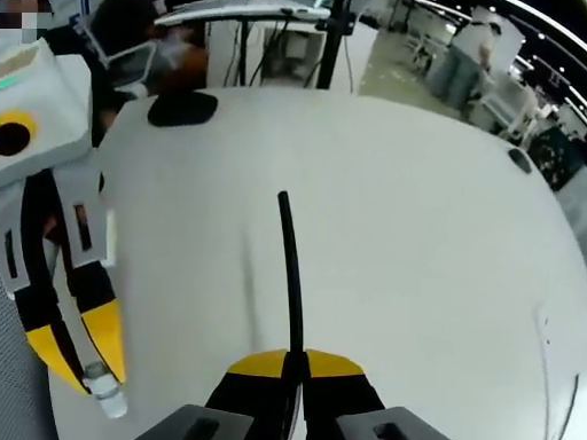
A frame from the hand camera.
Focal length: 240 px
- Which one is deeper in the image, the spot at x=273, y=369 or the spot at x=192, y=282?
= spot at x=192, y=282
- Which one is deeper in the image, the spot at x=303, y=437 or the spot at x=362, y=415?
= spot at x=303, y=437
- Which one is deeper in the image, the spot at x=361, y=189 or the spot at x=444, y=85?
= spot at x=444, y=85
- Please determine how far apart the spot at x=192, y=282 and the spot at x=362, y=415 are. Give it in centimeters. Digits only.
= 15.0
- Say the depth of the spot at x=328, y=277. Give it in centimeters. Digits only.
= 18.4
